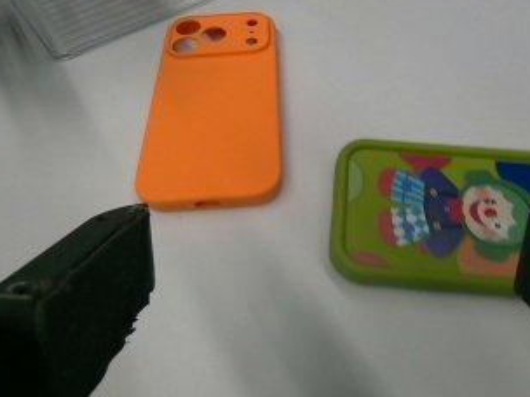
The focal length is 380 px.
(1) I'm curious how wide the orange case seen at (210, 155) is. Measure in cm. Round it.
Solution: 7 centimeters
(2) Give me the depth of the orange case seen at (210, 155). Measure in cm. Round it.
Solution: 20 centimeters
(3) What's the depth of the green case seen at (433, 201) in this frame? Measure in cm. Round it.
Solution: 18 centimeters
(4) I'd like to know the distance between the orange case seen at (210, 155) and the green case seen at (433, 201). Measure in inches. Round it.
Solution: 5 inches
